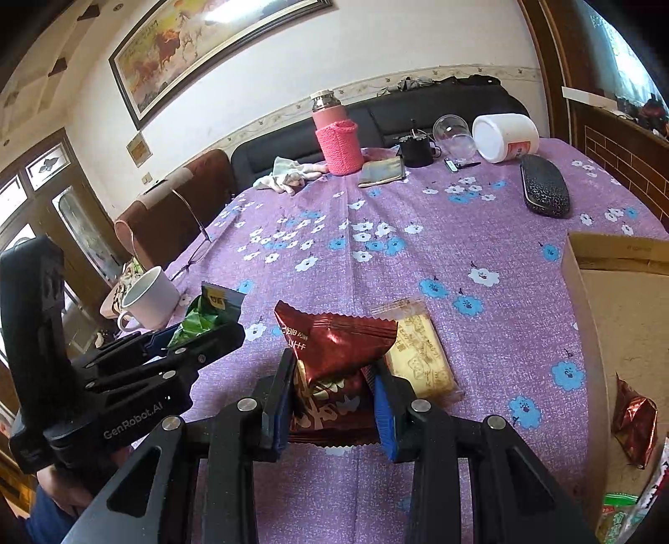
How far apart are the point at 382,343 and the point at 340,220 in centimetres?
27.1

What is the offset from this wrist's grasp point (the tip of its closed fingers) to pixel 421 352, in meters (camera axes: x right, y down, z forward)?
(0.059, 0.006, 0.031)

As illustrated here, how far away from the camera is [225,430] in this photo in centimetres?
6.2

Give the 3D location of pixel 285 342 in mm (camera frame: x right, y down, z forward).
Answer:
(-40, 48, 223)

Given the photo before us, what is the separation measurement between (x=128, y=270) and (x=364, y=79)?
8.777ft

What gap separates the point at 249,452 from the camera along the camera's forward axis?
0.061 m

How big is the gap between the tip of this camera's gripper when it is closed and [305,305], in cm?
12.3

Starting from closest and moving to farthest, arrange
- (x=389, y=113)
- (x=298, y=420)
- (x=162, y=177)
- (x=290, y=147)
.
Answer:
(x=298, y=420), (x=389, y=113), (x=290, y=147), (x=162, y=177)

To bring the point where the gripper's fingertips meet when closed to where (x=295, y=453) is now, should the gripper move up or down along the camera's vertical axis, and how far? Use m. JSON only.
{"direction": "down", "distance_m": 0.073}

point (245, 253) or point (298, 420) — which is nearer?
point (298, 420)

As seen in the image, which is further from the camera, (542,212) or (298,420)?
(542,212)

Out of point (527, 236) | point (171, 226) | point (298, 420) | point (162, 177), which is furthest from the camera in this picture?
point (162, 177)

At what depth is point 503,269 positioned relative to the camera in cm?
19.0

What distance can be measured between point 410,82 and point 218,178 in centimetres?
136.8

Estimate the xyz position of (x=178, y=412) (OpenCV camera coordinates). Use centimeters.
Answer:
(-6.9, 5.6, 9.2)

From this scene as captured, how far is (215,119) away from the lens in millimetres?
1460

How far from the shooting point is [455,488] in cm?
4.0

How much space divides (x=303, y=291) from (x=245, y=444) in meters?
0.206

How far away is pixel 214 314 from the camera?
0.511ft

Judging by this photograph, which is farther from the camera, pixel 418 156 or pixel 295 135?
pixel 295 135

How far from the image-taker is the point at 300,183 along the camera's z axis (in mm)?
522

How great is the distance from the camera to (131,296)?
0.310m

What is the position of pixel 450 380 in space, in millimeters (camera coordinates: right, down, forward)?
(74, 57, 140)

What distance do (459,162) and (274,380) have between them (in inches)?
17.57

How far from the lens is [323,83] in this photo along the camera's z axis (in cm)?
121.2

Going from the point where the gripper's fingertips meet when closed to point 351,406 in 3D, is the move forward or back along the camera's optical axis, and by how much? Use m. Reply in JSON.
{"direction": "back", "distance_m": 0.035}

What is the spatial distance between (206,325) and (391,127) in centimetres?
139.0
